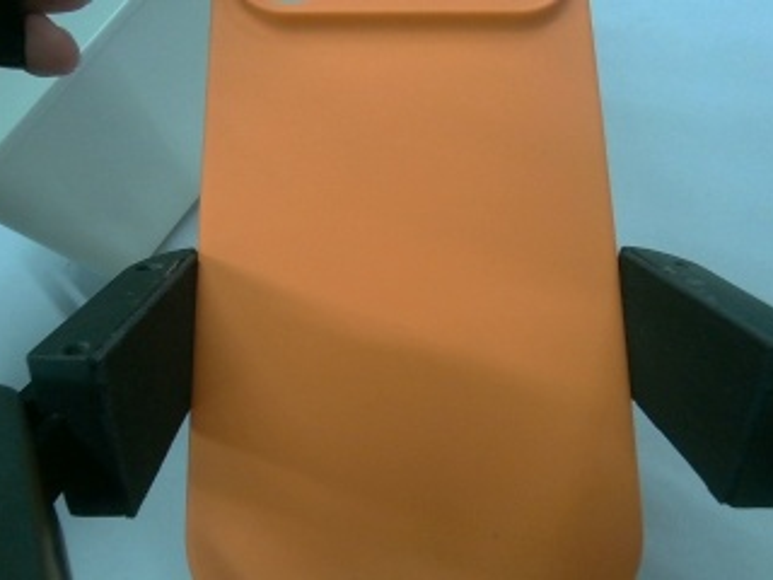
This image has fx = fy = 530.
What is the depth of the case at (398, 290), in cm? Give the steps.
Actual size ≈ 7.1 cm
Edges: (199, 290), (617, 290)
Size in the image = 617 − 199 = 418 px
Distance = focal length × actual size / size in the image = 530 × 7.1 / 418 = 9.0 cm
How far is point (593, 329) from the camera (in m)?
0.087
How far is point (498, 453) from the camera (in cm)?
8.5
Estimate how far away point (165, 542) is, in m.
0.202
